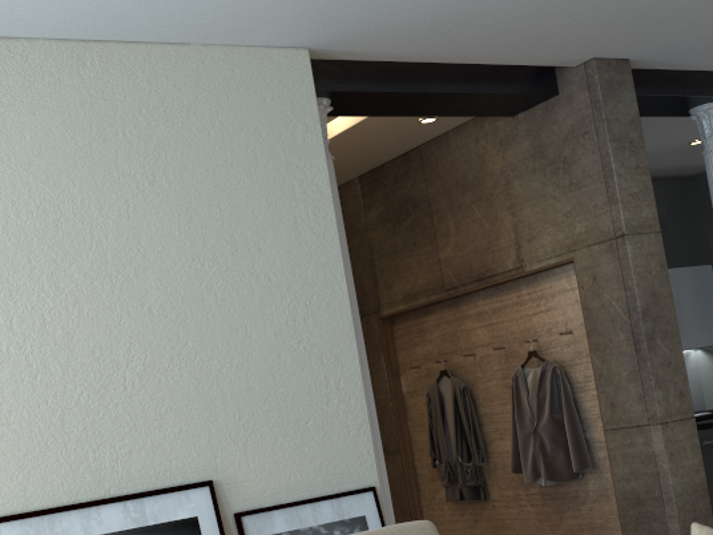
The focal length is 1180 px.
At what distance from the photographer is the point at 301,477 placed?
4997mm

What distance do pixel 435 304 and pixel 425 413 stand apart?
77 cm

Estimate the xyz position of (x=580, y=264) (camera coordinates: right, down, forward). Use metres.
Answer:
(1.24, -0.01, 6.61)

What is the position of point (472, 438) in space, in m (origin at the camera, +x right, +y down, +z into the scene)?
(0.74, 1.09, 7.51)

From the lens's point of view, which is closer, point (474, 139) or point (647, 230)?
point (647, 230)

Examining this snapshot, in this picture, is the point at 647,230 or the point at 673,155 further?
the point at 673,155

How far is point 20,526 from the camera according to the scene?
4293 mm

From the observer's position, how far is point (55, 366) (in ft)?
14.8

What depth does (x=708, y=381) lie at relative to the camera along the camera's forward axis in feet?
35.4

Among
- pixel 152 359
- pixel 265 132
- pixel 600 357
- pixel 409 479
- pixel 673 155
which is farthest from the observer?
pixel 673 155

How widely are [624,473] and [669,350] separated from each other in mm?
708

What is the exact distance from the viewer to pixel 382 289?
27.0 feet

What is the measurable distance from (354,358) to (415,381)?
2.93m

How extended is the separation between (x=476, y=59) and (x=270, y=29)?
1.37 meters

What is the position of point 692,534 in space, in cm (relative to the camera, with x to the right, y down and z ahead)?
(108, 86, 381)

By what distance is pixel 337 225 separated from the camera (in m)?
5.36

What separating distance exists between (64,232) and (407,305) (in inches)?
144

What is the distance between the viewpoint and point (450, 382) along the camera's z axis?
775cm

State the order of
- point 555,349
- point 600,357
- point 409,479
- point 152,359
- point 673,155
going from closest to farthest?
point 152,359
point 600,357
point 555,349
point 409,479
point 673,155

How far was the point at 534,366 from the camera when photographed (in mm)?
7126

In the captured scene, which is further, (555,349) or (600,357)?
(555,349)

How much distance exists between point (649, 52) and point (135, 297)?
10.9ft

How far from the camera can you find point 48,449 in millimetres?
4439
